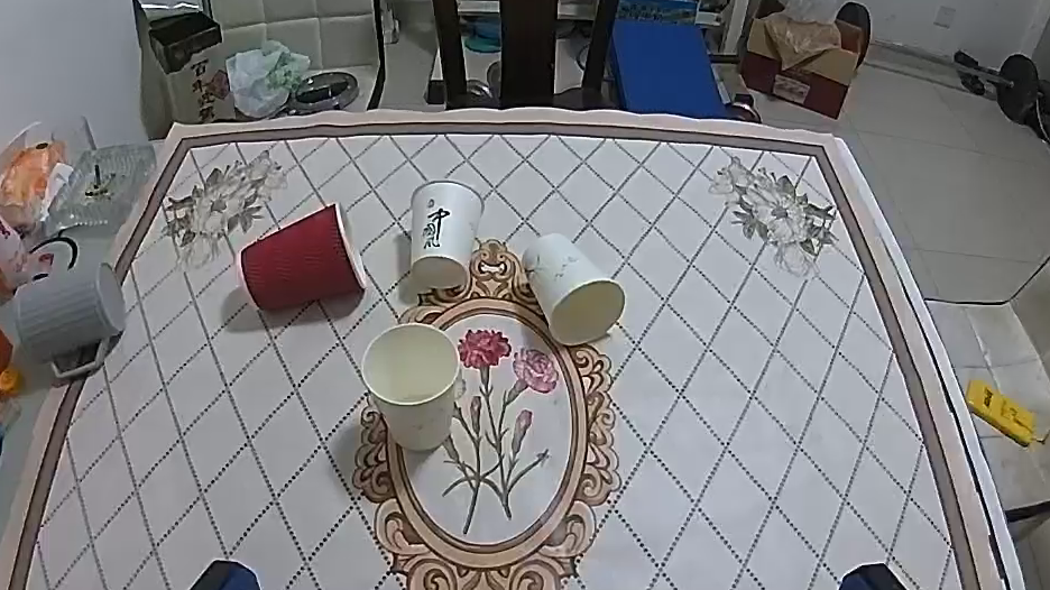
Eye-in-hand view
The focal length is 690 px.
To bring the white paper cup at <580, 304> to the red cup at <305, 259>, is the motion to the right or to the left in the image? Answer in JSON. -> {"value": "left"}
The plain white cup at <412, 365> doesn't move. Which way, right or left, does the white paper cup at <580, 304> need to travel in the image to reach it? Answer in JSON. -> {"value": "left"}
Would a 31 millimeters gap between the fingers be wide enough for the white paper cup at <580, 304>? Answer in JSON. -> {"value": false}
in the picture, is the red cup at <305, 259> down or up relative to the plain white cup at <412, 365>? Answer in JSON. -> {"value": "up"}
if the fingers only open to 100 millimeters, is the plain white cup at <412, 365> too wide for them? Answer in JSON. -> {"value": false}
